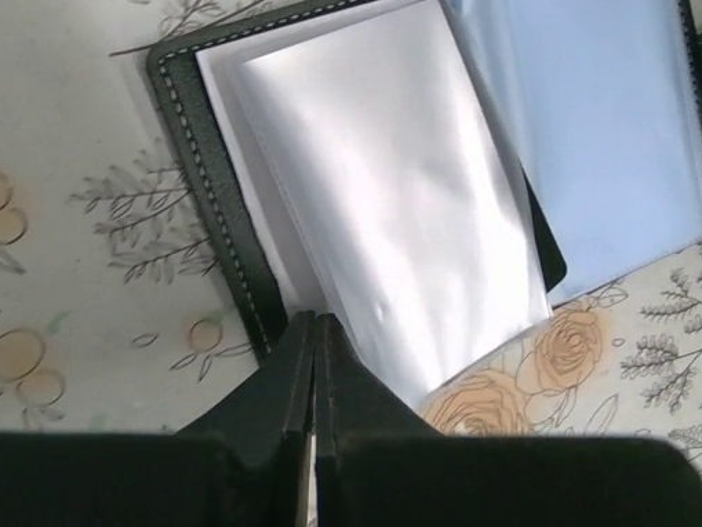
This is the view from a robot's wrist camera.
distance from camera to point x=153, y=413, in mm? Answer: 145 millimetres.
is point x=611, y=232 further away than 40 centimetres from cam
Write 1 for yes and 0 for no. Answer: 0
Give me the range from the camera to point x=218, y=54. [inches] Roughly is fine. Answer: 5 inches.
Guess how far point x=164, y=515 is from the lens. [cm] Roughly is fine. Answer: 3 centimetres.
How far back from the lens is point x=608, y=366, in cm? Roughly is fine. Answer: 20 centimetres.
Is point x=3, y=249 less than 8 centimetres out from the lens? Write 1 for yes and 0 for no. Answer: 0
